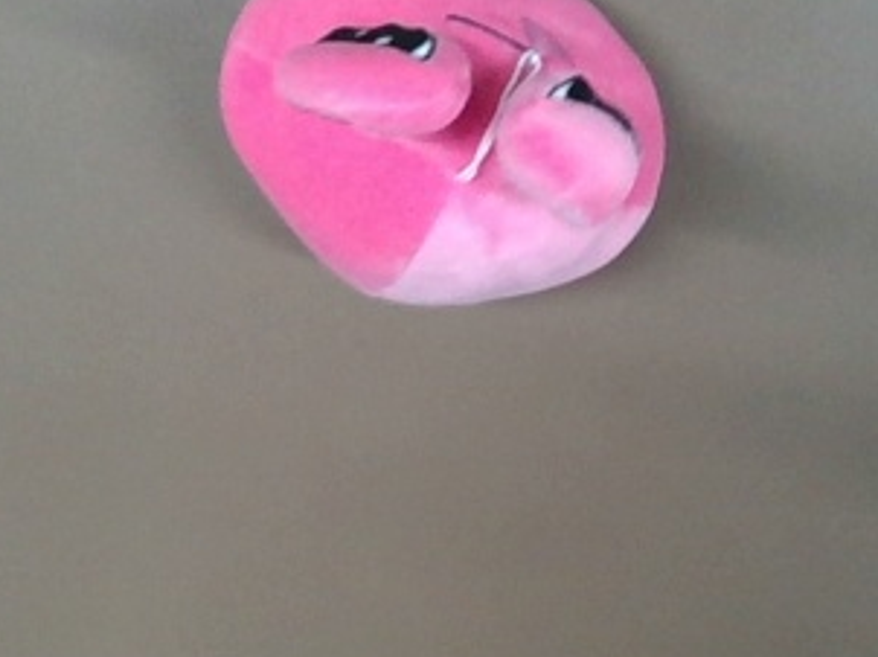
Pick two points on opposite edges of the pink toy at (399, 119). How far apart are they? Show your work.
True span ≈ 18.1 cm
Edges: (225, 119), (661, 119)
Span in pixels = 661 - 225 = 436 px
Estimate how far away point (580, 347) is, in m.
0.568
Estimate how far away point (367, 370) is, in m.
0.581
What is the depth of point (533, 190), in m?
0.378
